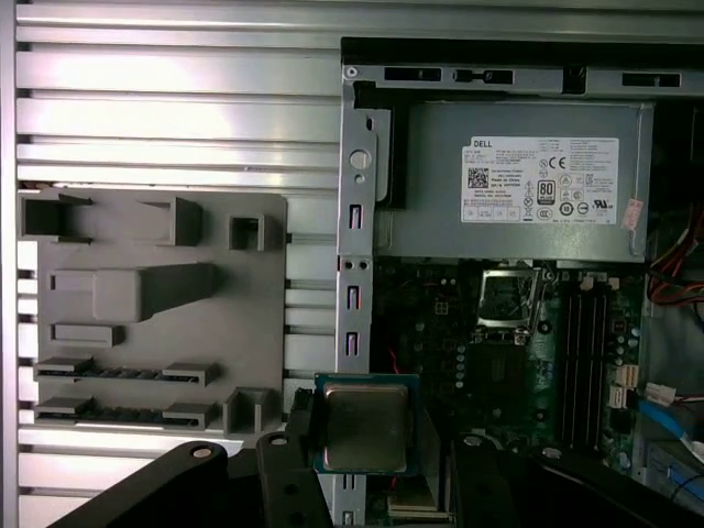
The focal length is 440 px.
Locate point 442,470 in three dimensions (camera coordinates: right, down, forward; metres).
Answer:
(0.025, 0.052, 0.115)

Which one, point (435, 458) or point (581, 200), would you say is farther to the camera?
point (581, 200)

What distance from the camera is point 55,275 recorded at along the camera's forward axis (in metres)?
0.37

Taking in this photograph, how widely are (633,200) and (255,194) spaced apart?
0.898 ft

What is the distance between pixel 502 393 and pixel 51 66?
48.0 centimetres

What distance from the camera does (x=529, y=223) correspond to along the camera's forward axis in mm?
217

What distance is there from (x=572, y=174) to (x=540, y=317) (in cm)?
17.5

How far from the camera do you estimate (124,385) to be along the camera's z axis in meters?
0.38

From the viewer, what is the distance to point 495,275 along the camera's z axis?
13.81 inches

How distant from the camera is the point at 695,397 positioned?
1.143 feet

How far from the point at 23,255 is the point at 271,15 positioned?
0.30 meters

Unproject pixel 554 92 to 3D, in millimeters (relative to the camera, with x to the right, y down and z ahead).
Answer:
(97, -85, 205)

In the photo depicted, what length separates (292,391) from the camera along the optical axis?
15.09 inches

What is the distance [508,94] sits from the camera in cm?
20.8

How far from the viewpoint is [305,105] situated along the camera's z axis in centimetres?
37.2

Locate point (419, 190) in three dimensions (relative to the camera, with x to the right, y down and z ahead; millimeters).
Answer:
(35, -41, 217)

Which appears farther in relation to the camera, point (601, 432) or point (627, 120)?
point (601, 432)

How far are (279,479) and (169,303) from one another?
0.22 m

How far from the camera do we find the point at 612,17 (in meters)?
0.36

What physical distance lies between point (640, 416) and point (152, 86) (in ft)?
1.67

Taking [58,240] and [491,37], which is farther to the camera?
[491,37]

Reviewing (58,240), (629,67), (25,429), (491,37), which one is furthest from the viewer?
(25,429)

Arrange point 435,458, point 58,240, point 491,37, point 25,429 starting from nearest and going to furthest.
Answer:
point 435,458
point 58,240
point 491,37
point 25,429
